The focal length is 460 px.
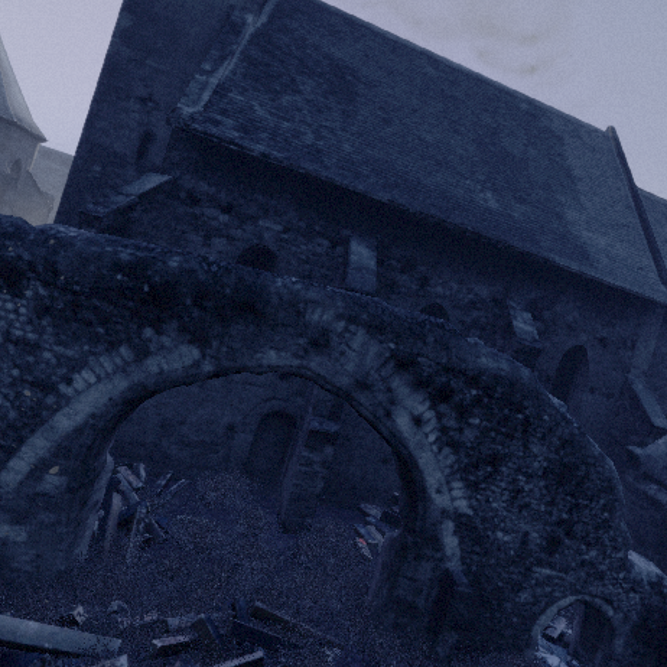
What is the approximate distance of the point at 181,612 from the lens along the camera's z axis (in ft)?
21.2

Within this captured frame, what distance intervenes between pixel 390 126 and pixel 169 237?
6262mm

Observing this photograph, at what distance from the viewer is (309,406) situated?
9.98m

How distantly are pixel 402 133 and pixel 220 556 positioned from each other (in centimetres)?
1026

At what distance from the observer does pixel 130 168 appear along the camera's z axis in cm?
1176

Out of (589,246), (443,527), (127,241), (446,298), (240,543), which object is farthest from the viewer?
(589,246)

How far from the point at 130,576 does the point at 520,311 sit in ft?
30.9

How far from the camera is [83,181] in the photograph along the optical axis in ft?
38.1

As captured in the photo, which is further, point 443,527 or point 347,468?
point 347,468

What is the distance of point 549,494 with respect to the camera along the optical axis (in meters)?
6.91

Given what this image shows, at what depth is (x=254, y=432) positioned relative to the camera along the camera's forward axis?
10724 millimetres

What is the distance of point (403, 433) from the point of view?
21.5ft

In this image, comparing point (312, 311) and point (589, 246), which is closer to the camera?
point (312, 311)

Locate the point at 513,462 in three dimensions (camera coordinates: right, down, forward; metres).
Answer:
(2.68, 1.90, 6.78)

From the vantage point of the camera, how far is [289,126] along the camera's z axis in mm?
10436

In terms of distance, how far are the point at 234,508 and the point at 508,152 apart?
39.1ft

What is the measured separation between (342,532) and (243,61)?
10.9 m

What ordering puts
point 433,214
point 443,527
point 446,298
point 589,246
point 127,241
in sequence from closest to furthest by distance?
1. point 127,241
2. point 443,527
3. point 433,214
4. point 446,298
5. point 589,246

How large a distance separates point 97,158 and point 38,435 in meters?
8.08

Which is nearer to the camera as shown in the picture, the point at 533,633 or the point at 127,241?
the point at 127,241

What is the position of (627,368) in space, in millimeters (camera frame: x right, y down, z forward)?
(8217, 976, 12307)

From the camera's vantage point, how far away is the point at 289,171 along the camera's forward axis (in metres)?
10.1

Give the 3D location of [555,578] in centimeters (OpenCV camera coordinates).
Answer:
(342, 373, 708)
